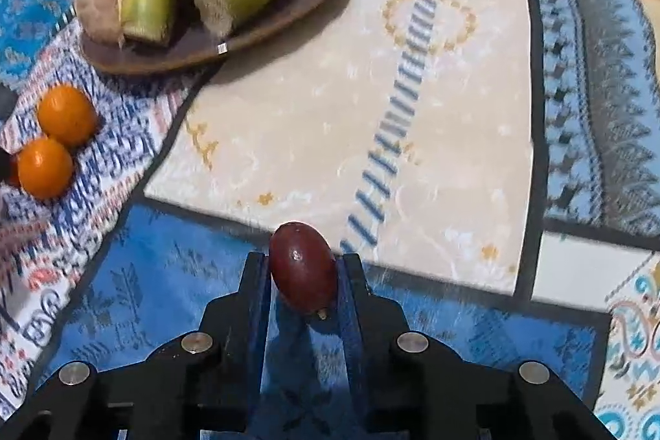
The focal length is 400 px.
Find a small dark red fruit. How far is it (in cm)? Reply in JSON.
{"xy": [301, 262], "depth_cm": 11.4}
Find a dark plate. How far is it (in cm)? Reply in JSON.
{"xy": [100, 55], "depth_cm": 22.0}
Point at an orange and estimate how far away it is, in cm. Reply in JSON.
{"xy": [67, 116], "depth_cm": 19.1}
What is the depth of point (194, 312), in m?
0.142
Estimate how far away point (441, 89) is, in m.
0.180
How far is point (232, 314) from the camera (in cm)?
8.6
